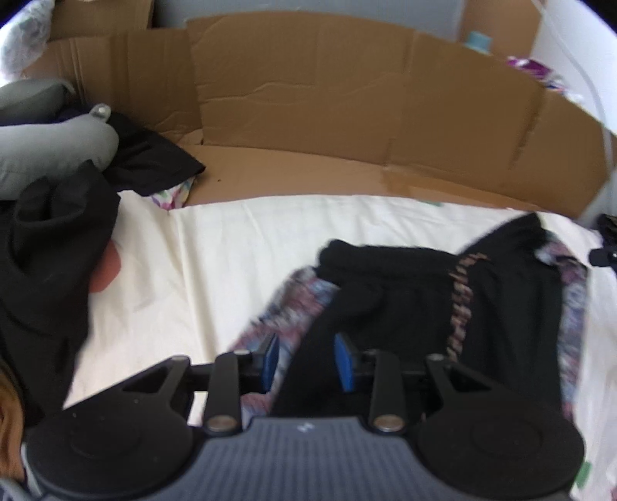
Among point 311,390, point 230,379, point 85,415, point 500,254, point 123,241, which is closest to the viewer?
point 85,415

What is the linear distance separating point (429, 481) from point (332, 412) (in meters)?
0.16

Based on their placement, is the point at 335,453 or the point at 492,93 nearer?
the point at 335,453

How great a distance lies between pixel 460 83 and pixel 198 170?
1.244 feet

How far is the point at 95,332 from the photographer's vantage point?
0.20m

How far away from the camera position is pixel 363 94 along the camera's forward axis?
0.32m

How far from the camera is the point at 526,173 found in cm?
34.3

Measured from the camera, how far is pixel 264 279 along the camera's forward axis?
25.9cm

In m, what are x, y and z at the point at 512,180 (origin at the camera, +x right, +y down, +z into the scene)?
(0.346, -0.152, 0.365)

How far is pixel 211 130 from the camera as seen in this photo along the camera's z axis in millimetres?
396

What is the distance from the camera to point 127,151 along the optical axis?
0.30 meters

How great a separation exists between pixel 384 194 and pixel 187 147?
32.5 cm

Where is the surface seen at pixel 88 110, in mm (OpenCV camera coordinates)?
(-320, -237, 272)

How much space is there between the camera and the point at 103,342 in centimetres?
19.6

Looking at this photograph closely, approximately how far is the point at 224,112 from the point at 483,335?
44.4 cm

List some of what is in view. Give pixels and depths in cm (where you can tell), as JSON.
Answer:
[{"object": "grey cushion", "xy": [46, 147]}, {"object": "cream bed sheet", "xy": [231, 251], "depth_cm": 27.1}, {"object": "flattened cardboard wall", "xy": [309, 116], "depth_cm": 36.2}]

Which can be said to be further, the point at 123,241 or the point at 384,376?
the point at 123,241

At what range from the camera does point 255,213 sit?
0.987 feet
